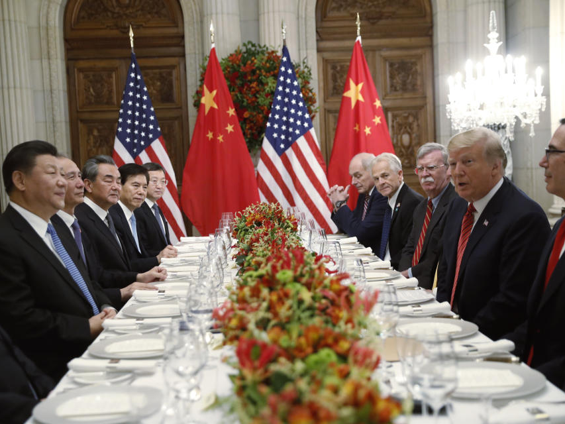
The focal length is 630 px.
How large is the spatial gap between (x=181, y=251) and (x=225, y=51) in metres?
3.43

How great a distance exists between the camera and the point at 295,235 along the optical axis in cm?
380

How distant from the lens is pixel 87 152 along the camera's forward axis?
27.5 feet

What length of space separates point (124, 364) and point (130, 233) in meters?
3.17

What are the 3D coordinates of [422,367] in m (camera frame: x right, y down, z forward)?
(0.32, 0.35, 1.41)

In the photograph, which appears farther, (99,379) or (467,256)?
(467,256)

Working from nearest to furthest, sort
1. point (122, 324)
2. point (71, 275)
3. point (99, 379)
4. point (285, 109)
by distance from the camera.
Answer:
point (99, 379)
point (122, 324)
point (71, 275)
point (285, 109)

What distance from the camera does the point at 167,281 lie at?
12.4 ft

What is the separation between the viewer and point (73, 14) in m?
8.19

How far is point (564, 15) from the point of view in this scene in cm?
655

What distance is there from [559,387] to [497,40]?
6.60m

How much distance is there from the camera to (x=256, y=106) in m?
7.56

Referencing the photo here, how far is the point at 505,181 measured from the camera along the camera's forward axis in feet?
10.2

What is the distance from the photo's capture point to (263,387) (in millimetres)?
1217

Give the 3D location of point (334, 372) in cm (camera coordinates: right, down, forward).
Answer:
(10, 31, 122)

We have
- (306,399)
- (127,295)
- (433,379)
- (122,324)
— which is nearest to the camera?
(306,399)

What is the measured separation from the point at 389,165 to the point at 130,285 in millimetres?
2344

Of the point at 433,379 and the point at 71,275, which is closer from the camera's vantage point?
the point at 433,379

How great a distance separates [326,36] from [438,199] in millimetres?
4544

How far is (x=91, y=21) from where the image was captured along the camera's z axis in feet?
27.0

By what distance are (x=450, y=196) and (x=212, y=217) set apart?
11.8 ft

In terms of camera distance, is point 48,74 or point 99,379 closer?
point 99,379

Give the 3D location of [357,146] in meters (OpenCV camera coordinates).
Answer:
(0.87, -0.76, 7.30)
